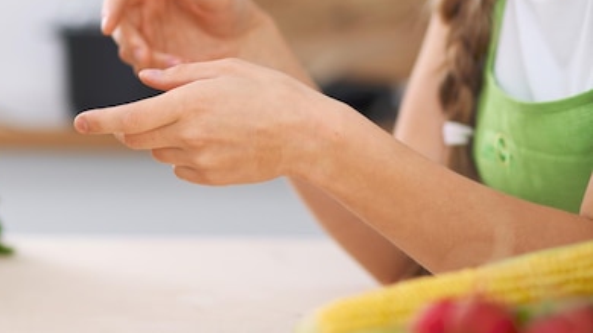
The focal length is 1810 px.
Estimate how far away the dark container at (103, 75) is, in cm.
322.1
